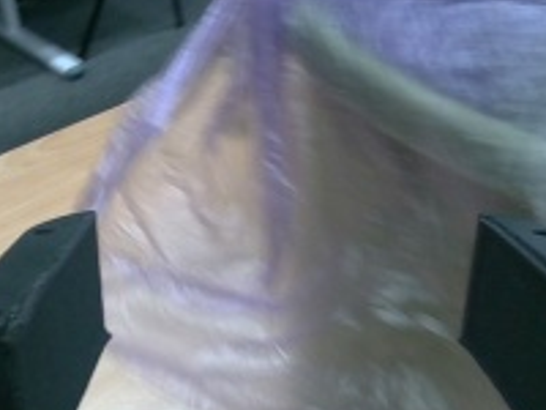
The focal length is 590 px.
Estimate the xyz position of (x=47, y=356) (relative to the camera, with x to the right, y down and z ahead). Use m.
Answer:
(-0.031, 0.021, 0.078)

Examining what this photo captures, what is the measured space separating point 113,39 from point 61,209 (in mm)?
1771

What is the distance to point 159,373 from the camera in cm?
28.8

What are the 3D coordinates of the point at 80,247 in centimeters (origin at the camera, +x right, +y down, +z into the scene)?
(-3.0, 0.7, 9.2)

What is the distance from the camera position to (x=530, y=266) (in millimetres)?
89

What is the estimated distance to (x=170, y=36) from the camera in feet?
6.780

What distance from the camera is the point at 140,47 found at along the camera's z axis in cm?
198.7

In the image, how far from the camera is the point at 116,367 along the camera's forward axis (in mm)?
291

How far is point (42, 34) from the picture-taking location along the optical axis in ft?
6.511

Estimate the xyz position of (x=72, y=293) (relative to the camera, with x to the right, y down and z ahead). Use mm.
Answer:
(-31, 14, 88)

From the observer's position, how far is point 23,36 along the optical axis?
1890 millimetres

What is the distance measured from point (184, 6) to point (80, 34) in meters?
0.429

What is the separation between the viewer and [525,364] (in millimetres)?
90

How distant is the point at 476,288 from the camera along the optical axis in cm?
10.5

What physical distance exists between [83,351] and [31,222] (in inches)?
11.98
